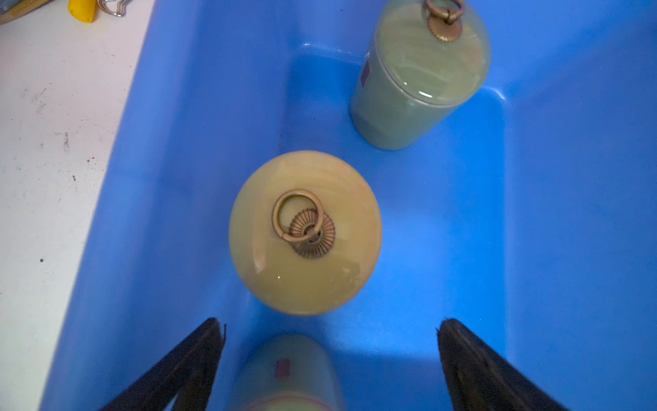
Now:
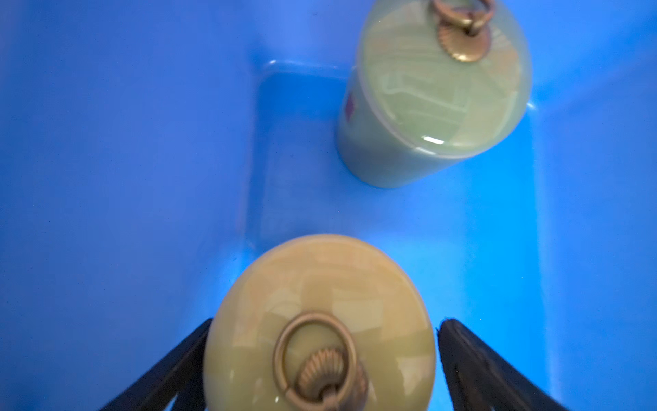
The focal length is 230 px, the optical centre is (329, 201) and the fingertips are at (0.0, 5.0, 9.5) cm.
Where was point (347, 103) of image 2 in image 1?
[363, 72]
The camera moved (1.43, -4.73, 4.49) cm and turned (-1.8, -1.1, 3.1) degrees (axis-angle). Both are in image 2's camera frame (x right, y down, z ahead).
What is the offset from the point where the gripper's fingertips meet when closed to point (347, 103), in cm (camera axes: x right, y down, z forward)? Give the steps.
Same point in image 1: (363, 72)
Lens distortion: small, but non-square pixels can throw off triangulation
Depth by eye ≈ 12.6 cm
Right of the camera ≈ 1.0 cm
Down from the camera ≈ -5.0 cm
From the fingertips = (right, down, depth) - fingertips = (1.0, -5.0, 12.6) - (0.0, 5.0, 9.5) = (1.0, -10.0, 3.1) cm
Between the fingers? no
